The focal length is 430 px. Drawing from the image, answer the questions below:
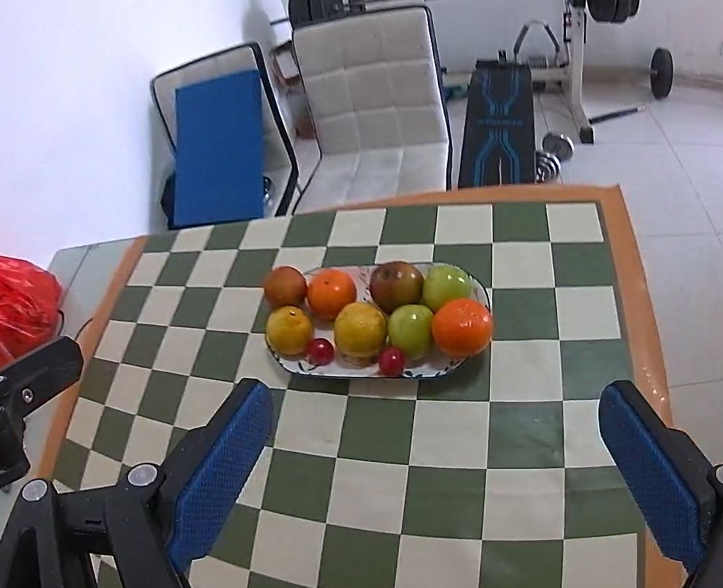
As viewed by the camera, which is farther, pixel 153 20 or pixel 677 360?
pixel 153 20

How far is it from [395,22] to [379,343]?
2.935 feet

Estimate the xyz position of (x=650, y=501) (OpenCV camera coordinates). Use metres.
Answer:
(0.061, 0.048, 0.073)

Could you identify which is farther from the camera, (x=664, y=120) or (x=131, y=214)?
(x=664, y=120)

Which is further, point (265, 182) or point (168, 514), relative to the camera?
point (265, 182)

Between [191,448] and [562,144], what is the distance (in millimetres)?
1797

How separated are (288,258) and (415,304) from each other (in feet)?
0.774

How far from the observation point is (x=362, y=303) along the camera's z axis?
483 mm

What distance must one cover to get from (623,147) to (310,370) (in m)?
1.770

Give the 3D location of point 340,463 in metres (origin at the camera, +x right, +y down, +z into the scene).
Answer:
(-0.027, 0.182, 0.443)

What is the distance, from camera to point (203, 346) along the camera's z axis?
1.932 ft

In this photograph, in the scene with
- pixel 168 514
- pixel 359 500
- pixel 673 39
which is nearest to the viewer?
pixel 168 514

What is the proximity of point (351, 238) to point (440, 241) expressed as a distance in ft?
0.432

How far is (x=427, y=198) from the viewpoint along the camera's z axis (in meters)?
0.638

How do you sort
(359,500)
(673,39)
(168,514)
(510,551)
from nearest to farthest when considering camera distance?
1. (168,514)
2. (510,551)
3. (359,500)
4. (673,39)

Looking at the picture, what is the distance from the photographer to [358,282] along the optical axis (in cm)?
56.0

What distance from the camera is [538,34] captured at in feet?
5.672

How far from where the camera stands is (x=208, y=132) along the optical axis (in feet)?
3.741

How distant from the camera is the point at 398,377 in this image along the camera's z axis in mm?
457

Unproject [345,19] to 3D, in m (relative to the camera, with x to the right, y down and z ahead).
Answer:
(-0.069, -0.718, 0.984)

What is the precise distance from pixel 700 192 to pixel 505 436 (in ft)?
5.280

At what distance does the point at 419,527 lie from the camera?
1.255 ft

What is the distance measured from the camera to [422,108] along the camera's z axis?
1.115 meters
